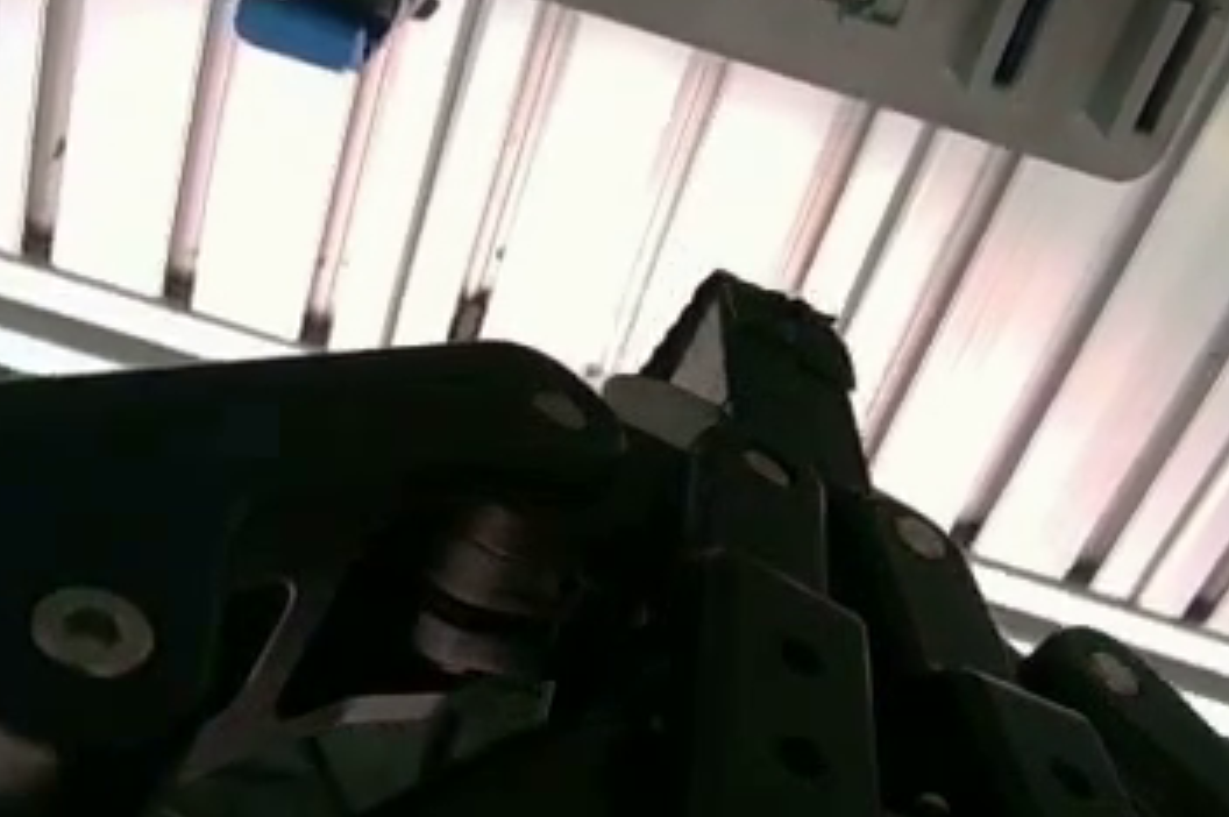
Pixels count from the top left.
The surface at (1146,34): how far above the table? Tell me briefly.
It's 24 mm up.
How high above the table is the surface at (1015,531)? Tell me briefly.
Its height is 0 mm.
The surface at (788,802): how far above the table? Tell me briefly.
It's 293 mm up.
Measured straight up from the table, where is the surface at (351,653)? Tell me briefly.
Its height is 271 mm.
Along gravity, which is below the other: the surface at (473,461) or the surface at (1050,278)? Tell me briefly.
The surface at (1050,278) is lower.
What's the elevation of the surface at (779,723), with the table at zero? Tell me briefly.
Its height is 286 mm.
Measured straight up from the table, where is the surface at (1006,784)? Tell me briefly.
It's 284 mm up.
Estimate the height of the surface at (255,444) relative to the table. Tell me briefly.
It's 273 mm up.
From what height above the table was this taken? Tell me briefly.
The camera is at 352 mm.
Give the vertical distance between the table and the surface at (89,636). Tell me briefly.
It's 295 mm up.
